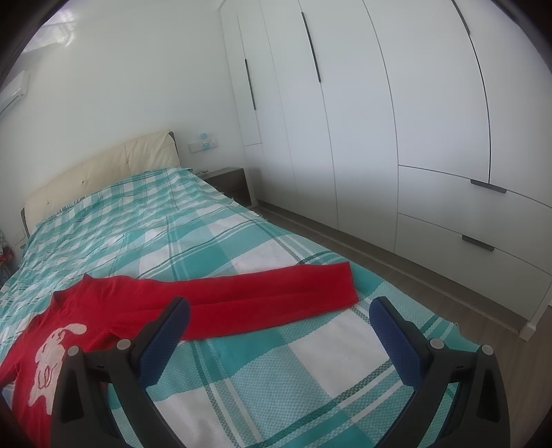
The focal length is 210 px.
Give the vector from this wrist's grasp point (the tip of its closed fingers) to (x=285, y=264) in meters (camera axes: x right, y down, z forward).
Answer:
(0.008, 0.001, 0.163)

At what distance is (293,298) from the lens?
23.5 centimetres

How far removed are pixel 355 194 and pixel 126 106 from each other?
6.357 feet

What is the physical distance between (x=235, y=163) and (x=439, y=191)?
5.776ft

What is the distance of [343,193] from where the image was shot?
1089 millimetres

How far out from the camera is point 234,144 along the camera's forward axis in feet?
6.167

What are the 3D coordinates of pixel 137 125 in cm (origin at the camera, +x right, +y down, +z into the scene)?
(-120.0, -95.8, 133.5)

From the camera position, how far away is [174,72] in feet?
4.382

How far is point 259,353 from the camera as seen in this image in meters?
0.188

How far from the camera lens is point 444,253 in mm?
669

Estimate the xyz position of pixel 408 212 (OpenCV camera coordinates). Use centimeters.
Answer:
(55.4, -10.4, 77.5)

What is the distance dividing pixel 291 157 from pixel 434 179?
962mm

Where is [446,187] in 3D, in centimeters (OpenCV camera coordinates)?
(61.2, -18.2, 57.8)

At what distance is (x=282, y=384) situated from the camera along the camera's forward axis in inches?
6.02

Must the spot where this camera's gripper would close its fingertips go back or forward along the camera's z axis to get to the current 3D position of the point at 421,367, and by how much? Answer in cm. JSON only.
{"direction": "back", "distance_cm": 7.6}

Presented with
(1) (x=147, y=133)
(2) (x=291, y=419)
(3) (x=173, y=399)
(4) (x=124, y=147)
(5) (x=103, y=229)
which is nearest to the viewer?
(2) (x=291, y=419)

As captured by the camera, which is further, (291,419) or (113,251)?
(113,251)

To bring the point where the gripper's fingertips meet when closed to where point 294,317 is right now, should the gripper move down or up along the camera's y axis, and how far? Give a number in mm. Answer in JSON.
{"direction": "down", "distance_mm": 50}

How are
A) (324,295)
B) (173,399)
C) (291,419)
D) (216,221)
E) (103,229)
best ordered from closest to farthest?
(291,419) < (173,399) < (324,295) < (216,221) < (103,229)

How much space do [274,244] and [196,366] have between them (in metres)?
0.211

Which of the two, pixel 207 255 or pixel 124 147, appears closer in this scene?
pixel 207 255

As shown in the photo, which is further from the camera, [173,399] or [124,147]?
[124,147]

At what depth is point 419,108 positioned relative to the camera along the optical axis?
0.534m

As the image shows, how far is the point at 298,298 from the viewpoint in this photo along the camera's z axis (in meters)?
0.234

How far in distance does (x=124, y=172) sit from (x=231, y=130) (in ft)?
3.476

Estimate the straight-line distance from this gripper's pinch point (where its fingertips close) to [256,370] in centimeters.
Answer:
10.1

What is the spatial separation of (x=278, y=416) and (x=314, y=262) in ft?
0.641
